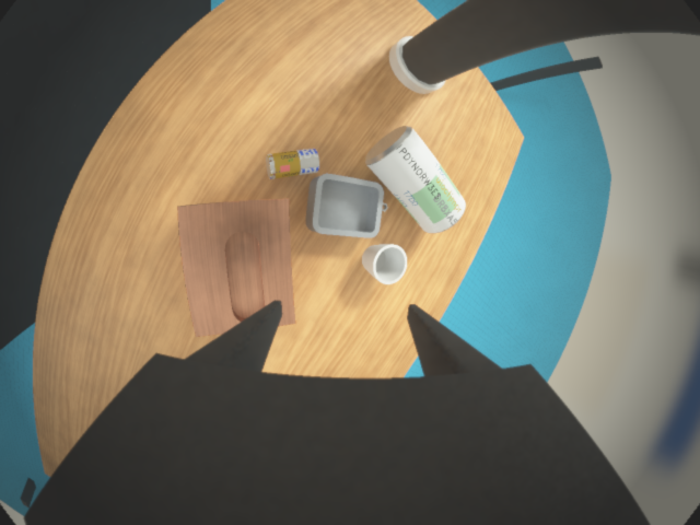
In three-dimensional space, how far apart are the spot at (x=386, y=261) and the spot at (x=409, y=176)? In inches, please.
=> 4.4
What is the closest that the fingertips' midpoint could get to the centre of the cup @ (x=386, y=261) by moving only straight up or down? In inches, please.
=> 4.4
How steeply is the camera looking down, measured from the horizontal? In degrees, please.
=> 63
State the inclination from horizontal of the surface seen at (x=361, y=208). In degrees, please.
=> 1
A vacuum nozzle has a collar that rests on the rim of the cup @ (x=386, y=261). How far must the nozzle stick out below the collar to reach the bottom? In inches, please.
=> 1.3
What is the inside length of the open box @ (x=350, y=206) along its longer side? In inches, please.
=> 2.6
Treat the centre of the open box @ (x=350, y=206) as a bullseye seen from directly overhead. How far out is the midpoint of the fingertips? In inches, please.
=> 3.3
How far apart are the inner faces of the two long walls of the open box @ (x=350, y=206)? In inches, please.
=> 2.0
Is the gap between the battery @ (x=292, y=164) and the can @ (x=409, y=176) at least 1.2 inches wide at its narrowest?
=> Yes.
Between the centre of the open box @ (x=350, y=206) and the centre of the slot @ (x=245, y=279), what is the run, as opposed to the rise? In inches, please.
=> 4.9
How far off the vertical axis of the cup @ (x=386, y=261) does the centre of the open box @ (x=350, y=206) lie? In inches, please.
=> 3.0
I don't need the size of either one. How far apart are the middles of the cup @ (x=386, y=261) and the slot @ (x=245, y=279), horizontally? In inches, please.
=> 6.1
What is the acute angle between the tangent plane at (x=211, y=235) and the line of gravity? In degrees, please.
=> 90
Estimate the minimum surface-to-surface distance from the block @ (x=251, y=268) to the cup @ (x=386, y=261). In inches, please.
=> 3.6
